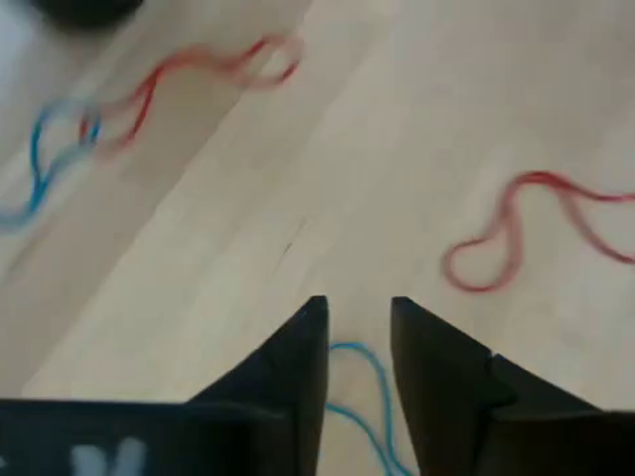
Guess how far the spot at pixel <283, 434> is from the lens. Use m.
It's roughly 0.049 meters from the lens.

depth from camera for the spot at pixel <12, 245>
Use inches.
About 9.4 inches.

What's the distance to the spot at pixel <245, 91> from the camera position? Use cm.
Its depth is about 25.4 centimeters.

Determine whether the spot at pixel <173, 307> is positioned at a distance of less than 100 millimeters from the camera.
No.

